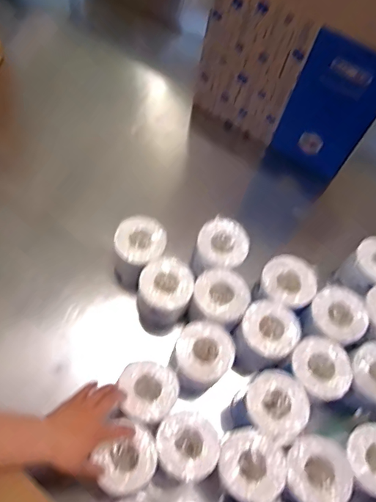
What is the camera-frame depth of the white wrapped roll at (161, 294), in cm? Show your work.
Opposite edges: (165, 256), (165, 330)
Real span across the line of sight ~ 14.4 cm
Apparent span = 330 - 256 = 74 px
Focal length ~ 430 px
Depth = focal length * real span / apparent span = 430 * 14.4 / 74 = 83.7 cm
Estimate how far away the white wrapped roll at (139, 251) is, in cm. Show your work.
Opposite edges: (134, 215), (134, 289)
Real span across the line of sight ~ 14.6 cm
Apparent span = 289 - 215 = 74 px
Depth = focal length * real span / apparent span = 430 * 14.6 / 74 = 84.8 cm
